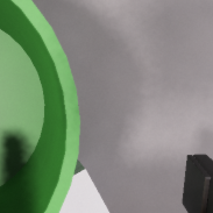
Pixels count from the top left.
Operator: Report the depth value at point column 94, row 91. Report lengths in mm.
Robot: ~204 mm.
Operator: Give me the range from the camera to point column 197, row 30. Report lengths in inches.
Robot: ~8.3 in.
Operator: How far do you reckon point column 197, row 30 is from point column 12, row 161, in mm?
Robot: ~100 mm.
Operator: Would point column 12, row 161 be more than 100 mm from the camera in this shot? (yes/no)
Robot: Yes.
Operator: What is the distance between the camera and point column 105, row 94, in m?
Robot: ~0.205 m.
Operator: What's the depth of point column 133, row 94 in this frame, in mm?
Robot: ~208 mm.
